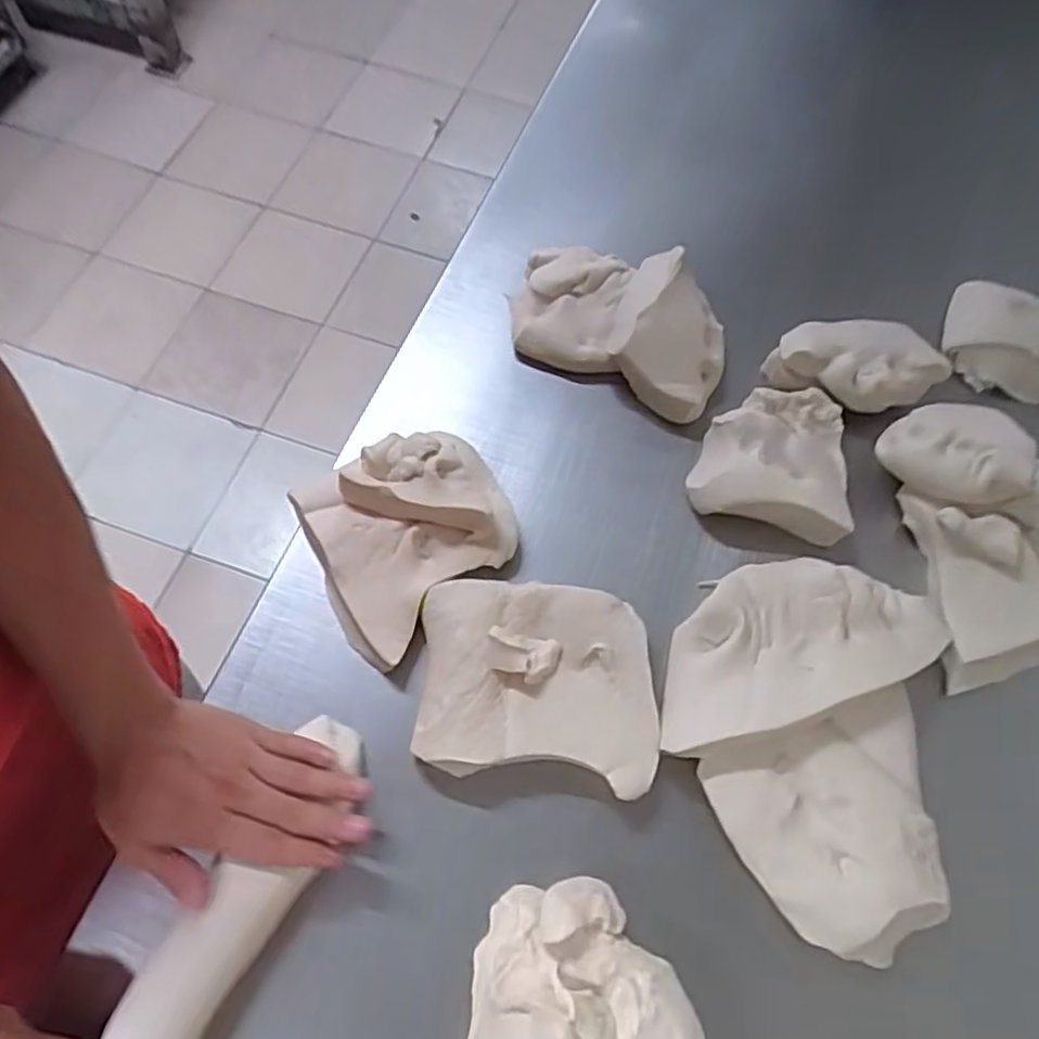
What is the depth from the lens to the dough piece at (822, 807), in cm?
46.6
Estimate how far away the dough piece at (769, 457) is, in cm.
58.7
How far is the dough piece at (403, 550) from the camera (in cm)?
54.9
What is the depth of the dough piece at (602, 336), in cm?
63.4
